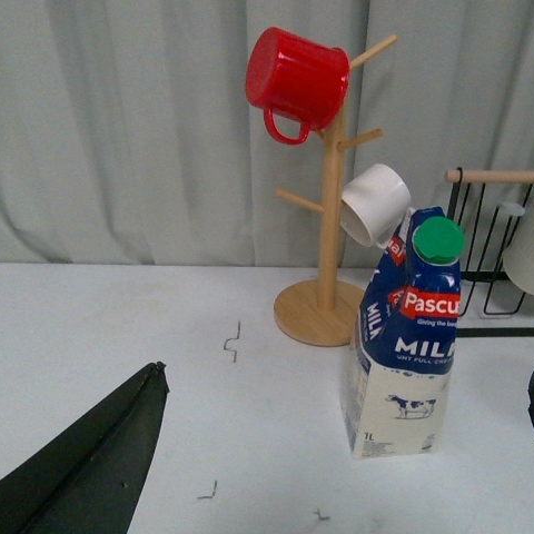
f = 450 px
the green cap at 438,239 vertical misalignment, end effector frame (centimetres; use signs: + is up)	-5.2
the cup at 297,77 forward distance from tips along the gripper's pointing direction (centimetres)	31.2
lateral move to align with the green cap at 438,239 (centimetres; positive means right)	+7.9
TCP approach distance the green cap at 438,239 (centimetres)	17.5
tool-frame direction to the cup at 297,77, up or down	up
